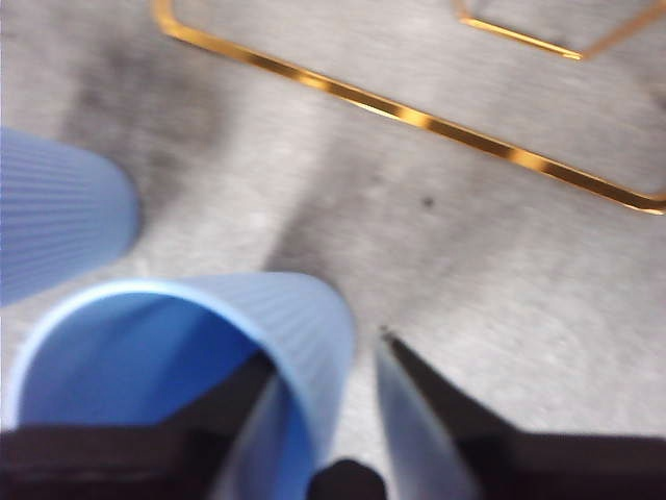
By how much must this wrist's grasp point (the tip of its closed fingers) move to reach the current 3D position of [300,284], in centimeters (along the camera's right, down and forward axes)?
(-1.5, -1.2, 4.1)

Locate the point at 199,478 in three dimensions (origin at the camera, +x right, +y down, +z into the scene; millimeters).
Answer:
(-18, 29, 60)

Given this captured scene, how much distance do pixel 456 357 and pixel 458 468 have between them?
5.19 inches

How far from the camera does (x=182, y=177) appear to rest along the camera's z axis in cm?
21.8

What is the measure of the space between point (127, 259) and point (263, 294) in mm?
128

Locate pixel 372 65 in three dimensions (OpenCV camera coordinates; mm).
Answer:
(13, -75, 193)

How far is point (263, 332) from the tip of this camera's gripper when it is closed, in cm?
3.6

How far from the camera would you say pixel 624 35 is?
173mm

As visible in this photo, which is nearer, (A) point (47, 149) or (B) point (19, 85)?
(A) point (47, 149)

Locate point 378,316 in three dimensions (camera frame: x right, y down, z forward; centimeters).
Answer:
(1.6, 3.0, 20.6)

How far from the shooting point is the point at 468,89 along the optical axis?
187 millimetres

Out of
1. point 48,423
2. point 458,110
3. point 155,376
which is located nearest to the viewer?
point 48,423

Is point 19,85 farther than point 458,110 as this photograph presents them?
Yes

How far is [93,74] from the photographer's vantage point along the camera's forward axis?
0.725 ft

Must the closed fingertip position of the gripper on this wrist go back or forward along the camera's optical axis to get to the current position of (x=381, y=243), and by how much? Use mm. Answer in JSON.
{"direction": "forward", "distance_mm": 68}

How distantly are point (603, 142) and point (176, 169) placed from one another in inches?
7.09

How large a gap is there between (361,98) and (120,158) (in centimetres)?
11.9

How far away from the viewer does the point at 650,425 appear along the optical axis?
7.35 inches

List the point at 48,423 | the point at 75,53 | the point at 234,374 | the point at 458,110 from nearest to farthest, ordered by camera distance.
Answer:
the point at 234,374 < the point at 48,423 < the point at 458,110 < the point at 75,53

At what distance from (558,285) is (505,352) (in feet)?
0.11

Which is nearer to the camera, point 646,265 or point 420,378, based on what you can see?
point 420,378

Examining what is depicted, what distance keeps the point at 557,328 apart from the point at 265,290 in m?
0.12

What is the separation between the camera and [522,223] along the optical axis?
0.19 metres

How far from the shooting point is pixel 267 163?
20.8 centimetres

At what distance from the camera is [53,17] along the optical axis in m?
0.22

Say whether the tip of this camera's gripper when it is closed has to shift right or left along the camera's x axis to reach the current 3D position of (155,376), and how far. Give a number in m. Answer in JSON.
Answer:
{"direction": "left", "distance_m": 0.065}

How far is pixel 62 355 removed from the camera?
5.01 inches
